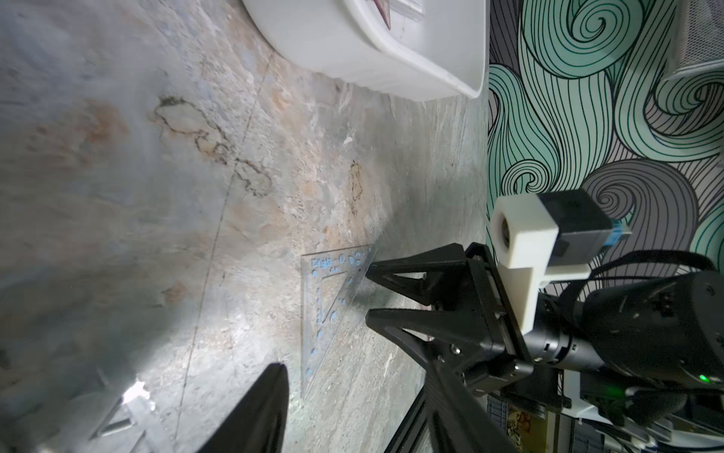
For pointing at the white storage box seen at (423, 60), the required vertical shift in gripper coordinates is up.
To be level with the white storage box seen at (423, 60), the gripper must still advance 3.7 inches.
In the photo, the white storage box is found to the right of the gripper.
